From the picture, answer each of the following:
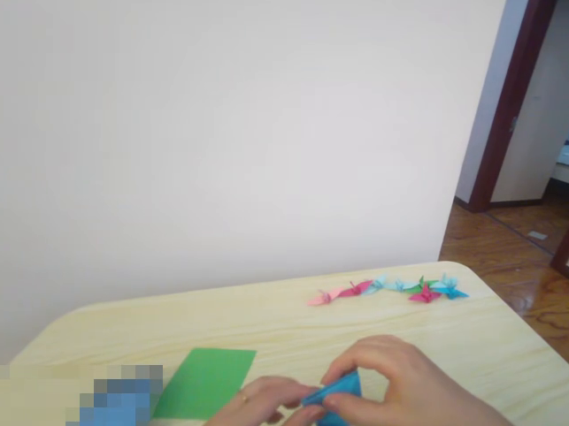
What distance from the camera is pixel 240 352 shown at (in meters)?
0.52

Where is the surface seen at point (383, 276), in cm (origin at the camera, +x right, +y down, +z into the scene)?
(20.9, 17.8, 59.3)

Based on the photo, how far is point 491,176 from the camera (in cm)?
193.9

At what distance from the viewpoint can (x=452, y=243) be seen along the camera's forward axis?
174.1cm

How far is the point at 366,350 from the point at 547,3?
249.3 centimetres

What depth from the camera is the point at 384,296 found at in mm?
557

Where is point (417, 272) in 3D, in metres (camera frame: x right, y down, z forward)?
(0.280, 0.171, 0.579)

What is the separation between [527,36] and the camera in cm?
124.9

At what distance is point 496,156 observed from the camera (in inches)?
71.84

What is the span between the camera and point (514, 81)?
4.866 feet

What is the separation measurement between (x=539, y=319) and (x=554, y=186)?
1.93m

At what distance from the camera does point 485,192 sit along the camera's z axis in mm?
2032

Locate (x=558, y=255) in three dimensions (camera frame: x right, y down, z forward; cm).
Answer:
(158.1, 36.6, 137.1)

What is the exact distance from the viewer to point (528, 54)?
4.359ft
